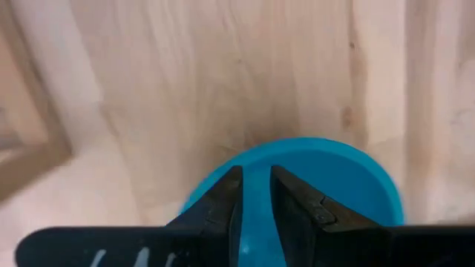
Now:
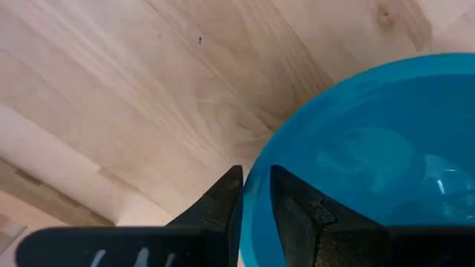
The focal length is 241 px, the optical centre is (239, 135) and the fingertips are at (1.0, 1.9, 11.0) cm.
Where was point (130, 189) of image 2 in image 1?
[111, 131]
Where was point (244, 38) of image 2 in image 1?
[266, 75]
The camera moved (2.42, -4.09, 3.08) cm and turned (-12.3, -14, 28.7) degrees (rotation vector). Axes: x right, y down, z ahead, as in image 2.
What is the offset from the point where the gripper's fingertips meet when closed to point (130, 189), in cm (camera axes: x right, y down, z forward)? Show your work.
Match in image 1: (111, 131)
Lens distortion: small
Without the rotation = (111, 131) rotated by (12.3, 14, -28.7) degrees = (177, 126)
Disparity in y = 126 - 189 = -63 px
Pixels from centre = 126 - 135 = -9 px
Depth = (focal length · move down - pixels from centre · move ahead) / disparity = (241 · (-4.09) - (-9) · 3.08) / (-63) = (-985.69 - (-27.72)) / (-63) = -957.97 / (-63) = 15.2 cm
Right of the camera = (x - centre x) · depth / focal length = (130 - 239) · 15.2 / 241 = -6.9 cm
Down from the camera = (y - centre y) · depth / focal length = (189 - 135) · 15.2 / 241 = 3.4 cm
From the fingertips = (right, down, depth) - fingertips = (-6.9, 3.4, 15.2) - (1.0, 1.9, 11.0) = (-7.9, 1.5, 4.2) cm
Between the fingers? no
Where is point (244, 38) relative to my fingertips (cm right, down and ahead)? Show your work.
Match in image 1: (266, 75)
Lens distortion: small
Without the rotation = (266, 75) rotated by (12.3, 14, -28.7) degrees = (280, -8)
Disparity in y = -8 - 38 = -46 px
Pixels from centre = -8 - 135 = -143 px
Depth = (focal length · move down - pixels from centre · move ahead) / disparity = (241 · (-4.09) - (-143) · 3.08) / (-46) = (-985.69 - (-440.44)) / (-46) = -545.25 / (-46) = 11.9 cm
Right of the camera = (x - centre x) · depth / focal length = (244 - 239) · 11.9 / 241 = 0.2 cm
Down from the camera = (y - centre y) · depth / focal length = (38 - 135) · 11.9 / 241 = -4.8 cm
From the fingertips = (right, down, depth) - fingertips = (0.2, -4.8, 11.9) - (1.0, 1.9, 11.0) = (-0.8, -6.7, 0.9) cm
Between the fingers? no
